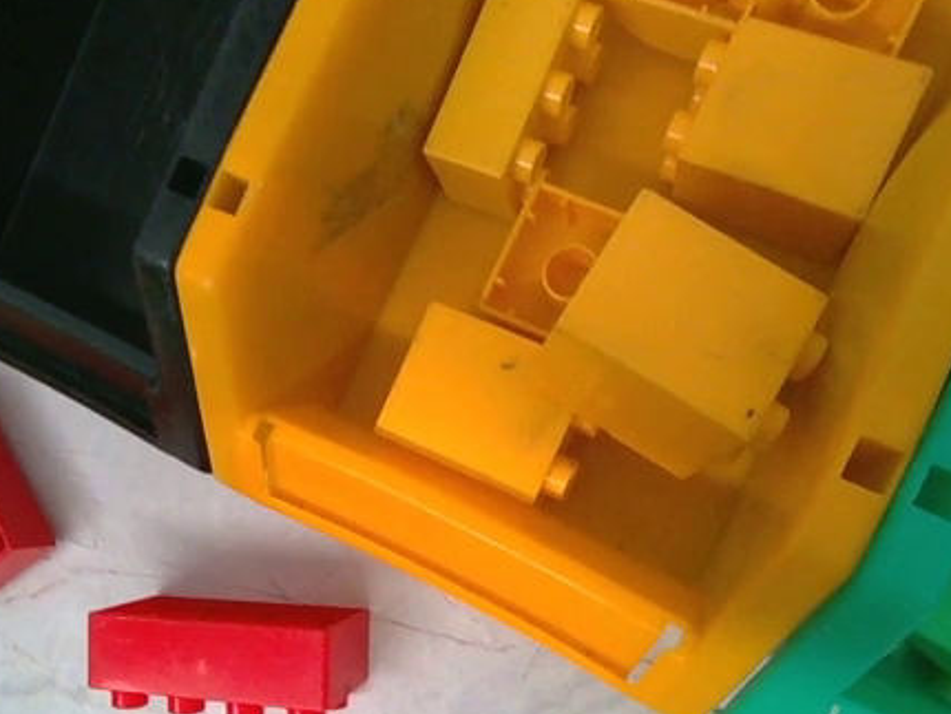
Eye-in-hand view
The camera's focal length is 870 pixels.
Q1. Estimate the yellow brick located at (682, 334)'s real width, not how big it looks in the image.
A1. The real width of the yellow brick located at (682, 334) is roughly 1.5 inches.

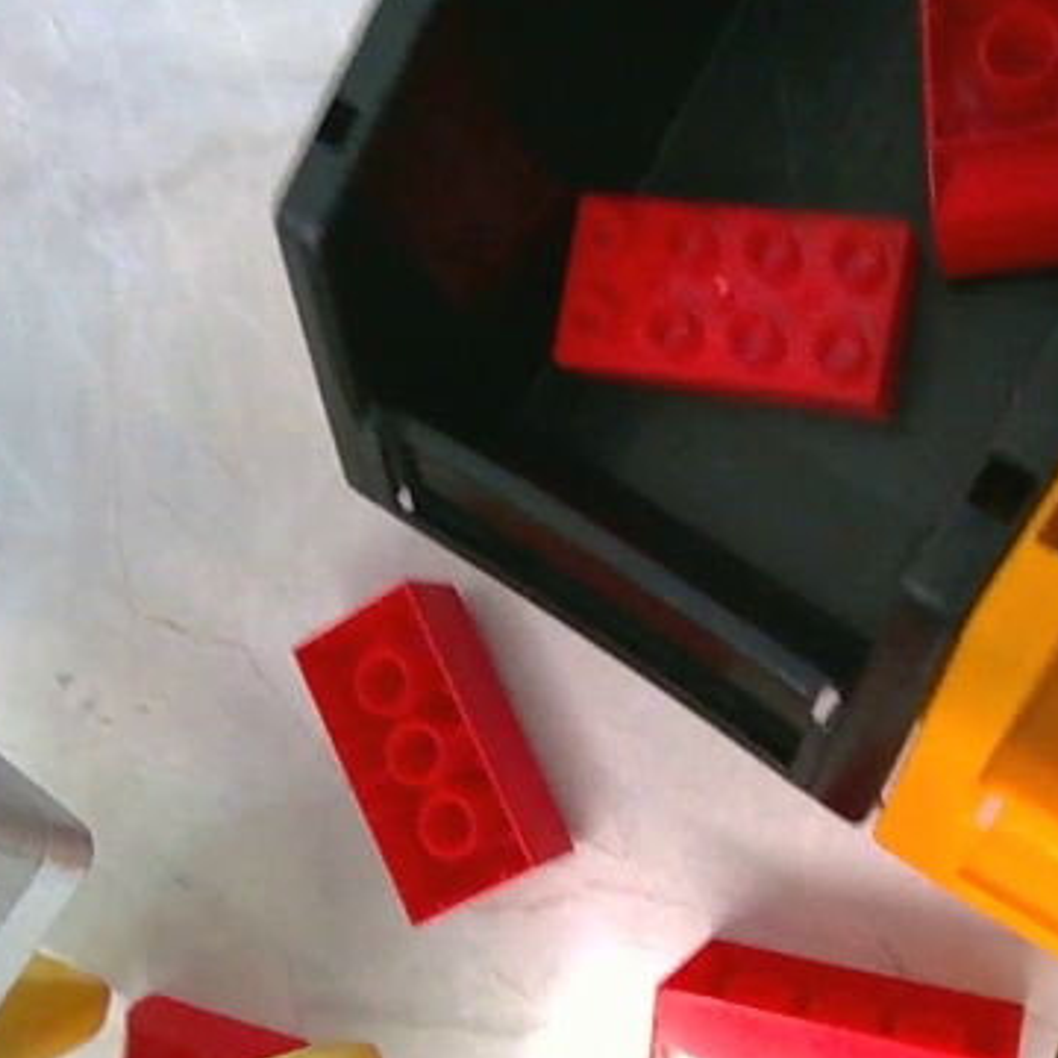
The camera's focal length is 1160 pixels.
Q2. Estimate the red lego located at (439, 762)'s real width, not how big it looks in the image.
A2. The real width of the red lego located at (439, 762) is roughly 1.4 inches.

